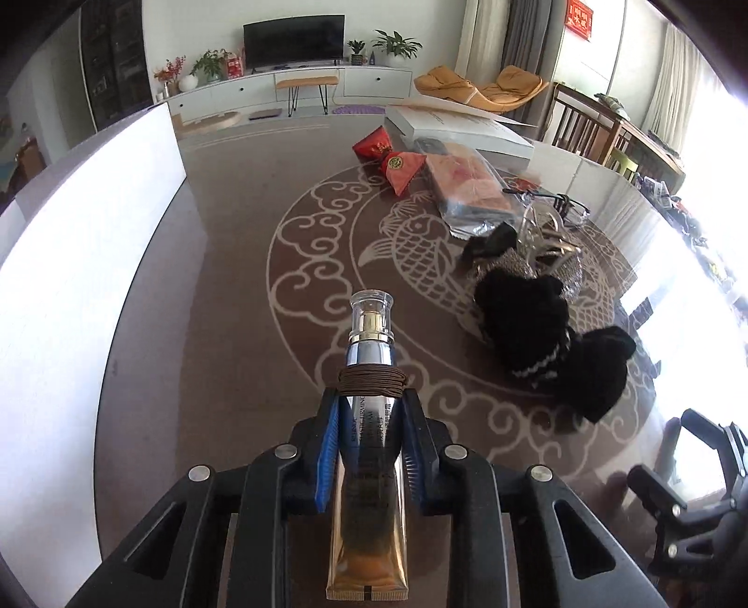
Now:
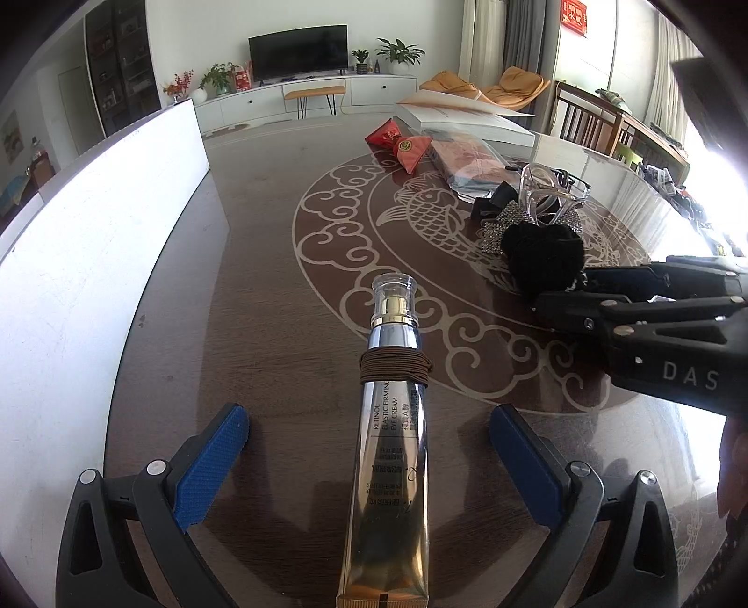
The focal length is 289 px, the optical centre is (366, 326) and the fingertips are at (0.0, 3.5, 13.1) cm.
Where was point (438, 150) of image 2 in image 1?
[431, 167]
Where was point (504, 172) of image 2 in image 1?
[502, 196]
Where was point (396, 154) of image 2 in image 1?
[385, 171]
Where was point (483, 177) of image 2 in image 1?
[478, 203]
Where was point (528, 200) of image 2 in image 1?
[528, 247]
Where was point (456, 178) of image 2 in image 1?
[449, 205]
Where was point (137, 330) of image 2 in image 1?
[111, 377]
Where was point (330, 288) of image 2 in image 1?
[304, 347]
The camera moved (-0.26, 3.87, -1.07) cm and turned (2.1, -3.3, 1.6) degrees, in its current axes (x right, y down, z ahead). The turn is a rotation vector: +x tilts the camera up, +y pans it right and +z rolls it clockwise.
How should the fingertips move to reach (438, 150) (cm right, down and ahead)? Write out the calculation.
Same point in image 1: (431, 167)
Lens distortion: too large to triangulate
Depth by eye ≈ 25.9 cm
Right of the camera ≈ 7.6 cm
Down from the camera ≈ -18.7 cm
From the fingertips = (right, down, depth) − fingertips = (7.6, -18.7, 25.9) − (0.0, 3.5, 13.1) = (7.6, -22.2, 12.8) cm
Would closing now pinch that exact spot? no
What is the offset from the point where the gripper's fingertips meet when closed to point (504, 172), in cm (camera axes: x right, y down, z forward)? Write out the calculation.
Same point in image 1: (502, 196)
Lens distortion: too large to triangulate
Depth by eye ≈ 23.7 cm
Right of the camera ≈ 14.0 cm
Down from the camera ≈ -15.6 cm
From the fingertips = (right, down, depth) − fingertips = (14.0, -15.6, 23.7) − (0.0, 3.5, 13.1) = (14.0, -19.1, 10.6) cm
Would closing now pinch that exact spot? no
